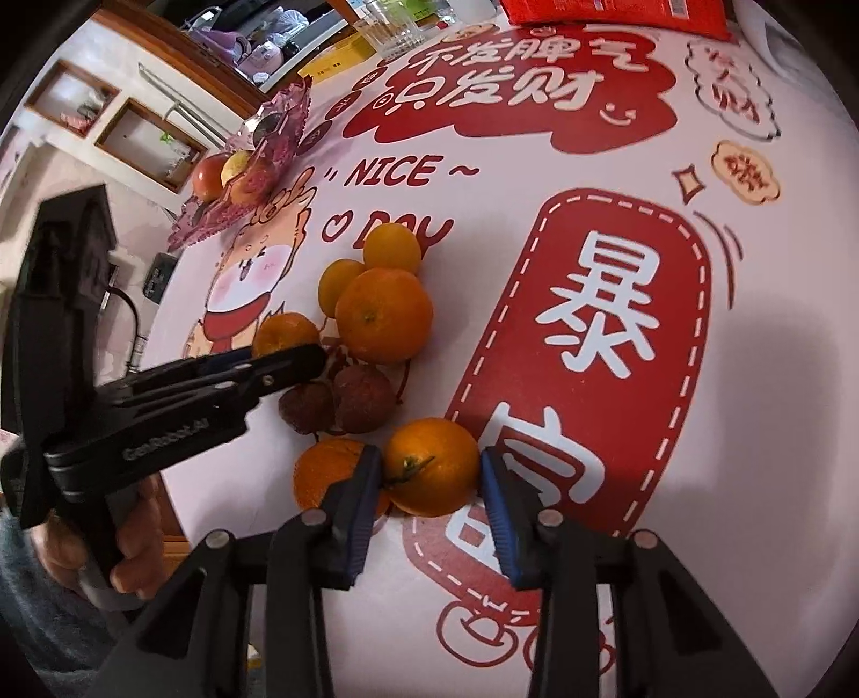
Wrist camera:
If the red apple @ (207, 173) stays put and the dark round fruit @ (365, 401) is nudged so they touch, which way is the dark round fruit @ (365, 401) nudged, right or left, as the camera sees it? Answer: left
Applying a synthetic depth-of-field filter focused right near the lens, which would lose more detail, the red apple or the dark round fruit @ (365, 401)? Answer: the red apple
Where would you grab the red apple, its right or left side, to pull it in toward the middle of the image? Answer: right
